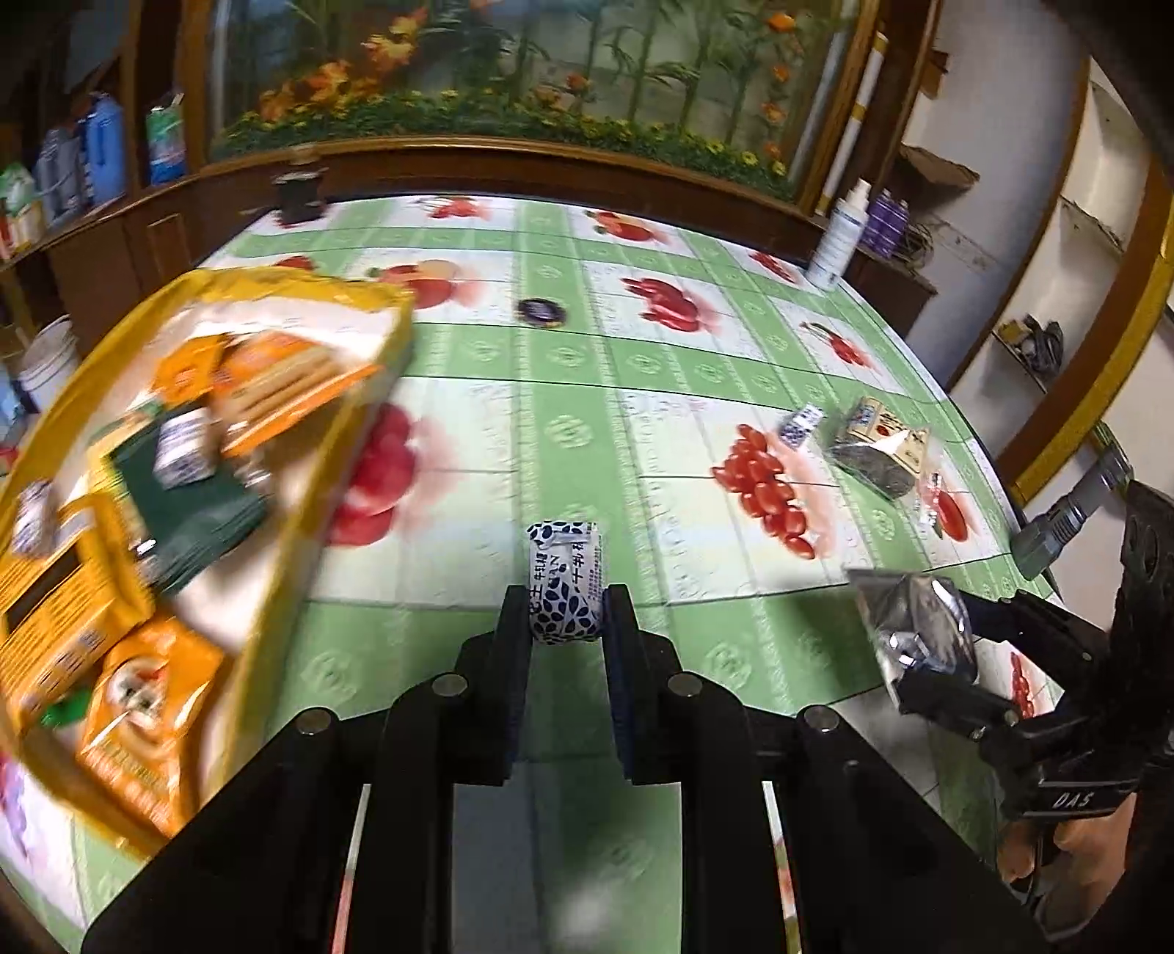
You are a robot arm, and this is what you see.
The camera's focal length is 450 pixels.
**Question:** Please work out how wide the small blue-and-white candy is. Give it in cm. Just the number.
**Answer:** 2.0

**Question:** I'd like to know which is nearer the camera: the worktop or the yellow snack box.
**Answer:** yellow snack box

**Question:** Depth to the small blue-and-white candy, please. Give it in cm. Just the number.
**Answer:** 11.6

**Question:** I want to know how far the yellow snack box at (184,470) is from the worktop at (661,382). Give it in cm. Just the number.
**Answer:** 25.9

